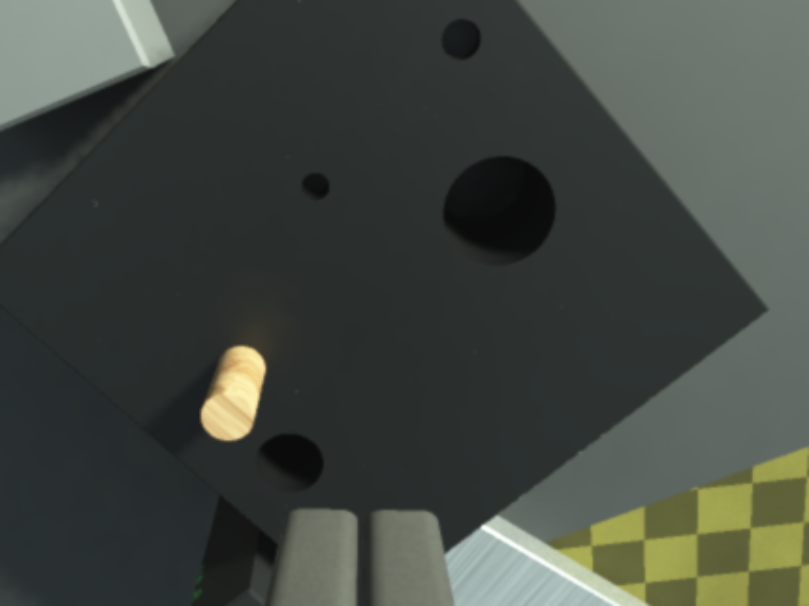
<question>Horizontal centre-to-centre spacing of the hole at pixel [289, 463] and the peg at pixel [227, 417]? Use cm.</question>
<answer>2.4</answer>
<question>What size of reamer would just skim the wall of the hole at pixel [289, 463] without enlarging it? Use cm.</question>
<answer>1.5</answer>
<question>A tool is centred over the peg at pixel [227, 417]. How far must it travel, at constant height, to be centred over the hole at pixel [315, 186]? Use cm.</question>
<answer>4.1</answer>
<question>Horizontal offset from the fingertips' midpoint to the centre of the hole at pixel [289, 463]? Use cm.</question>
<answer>3.1</answer>
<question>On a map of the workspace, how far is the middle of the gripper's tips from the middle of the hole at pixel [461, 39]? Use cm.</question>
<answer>6.3</answer>
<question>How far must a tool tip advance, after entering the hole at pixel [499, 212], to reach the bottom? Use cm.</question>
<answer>3.4</answer>
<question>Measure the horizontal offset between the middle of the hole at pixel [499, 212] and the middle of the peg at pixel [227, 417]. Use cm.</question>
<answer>6.1</answer>
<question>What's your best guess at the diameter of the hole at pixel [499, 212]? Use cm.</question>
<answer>2.2</answer>
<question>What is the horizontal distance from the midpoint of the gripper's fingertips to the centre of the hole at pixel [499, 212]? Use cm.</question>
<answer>3.9</answer>
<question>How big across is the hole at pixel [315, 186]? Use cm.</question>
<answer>0.5</answer>
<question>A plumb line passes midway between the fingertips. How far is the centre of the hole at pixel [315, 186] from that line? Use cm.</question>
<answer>3.5</answer>
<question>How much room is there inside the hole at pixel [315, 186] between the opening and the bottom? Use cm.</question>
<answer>0.9</answer>
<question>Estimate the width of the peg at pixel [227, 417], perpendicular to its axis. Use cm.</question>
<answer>1.0</answer>
